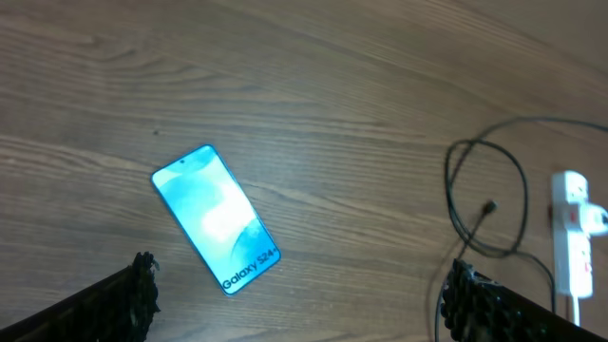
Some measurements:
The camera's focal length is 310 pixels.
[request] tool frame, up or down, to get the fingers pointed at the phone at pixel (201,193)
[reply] down
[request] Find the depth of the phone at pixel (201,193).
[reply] about 0.339 m
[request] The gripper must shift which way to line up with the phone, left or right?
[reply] left
